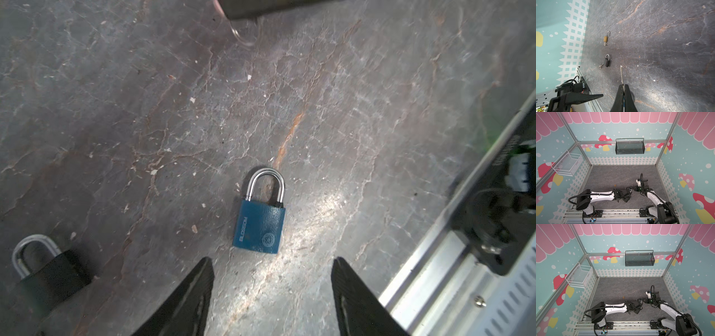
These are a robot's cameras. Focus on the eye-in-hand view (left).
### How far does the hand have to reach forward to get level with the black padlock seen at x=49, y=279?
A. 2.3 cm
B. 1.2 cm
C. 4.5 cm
A.

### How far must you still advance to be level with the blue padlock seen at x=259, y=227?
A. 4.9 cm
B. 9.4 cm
A.

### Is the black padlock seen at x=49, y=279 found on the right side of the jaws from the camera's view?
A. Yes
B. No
B.

